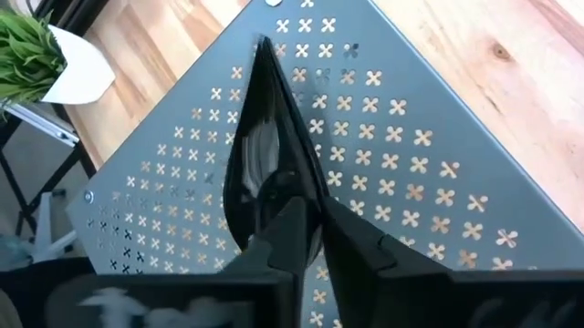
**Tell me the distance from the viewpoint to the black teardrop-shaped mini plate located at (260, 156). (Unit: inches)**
approx. 5.1 inches

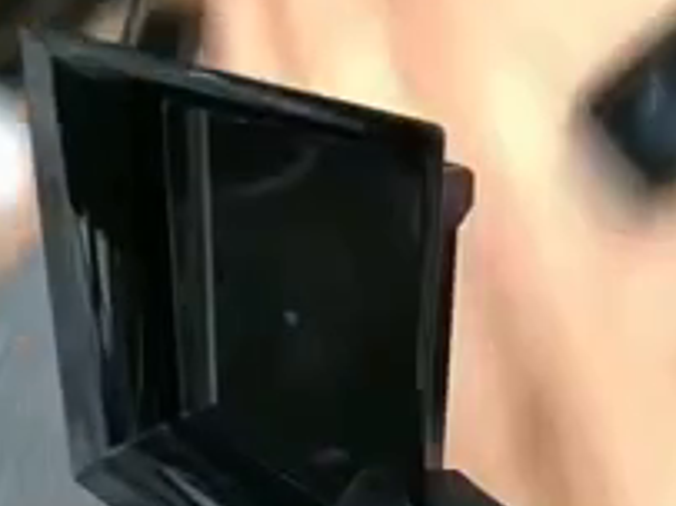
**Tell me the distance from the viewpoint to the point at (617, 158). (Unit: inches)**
approx. 17.9 inches

